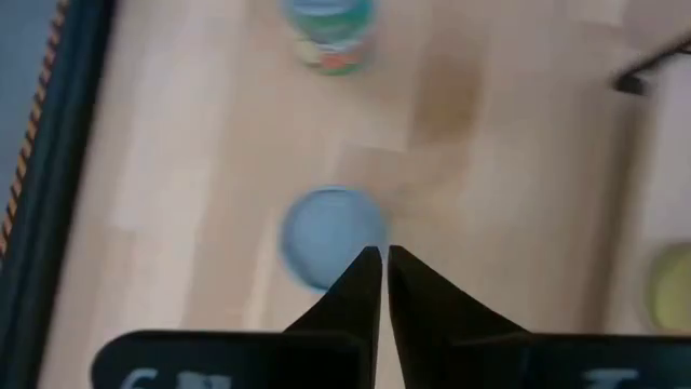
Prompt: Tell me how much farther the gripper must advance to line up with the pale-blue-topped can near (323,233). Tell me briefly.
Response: Roughly 9.8 cm.

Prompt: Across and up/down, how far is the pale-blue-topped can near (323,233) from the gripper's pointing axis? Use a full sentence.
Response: The gripper should go 2.6 cm to the left and 3.9 cm down.

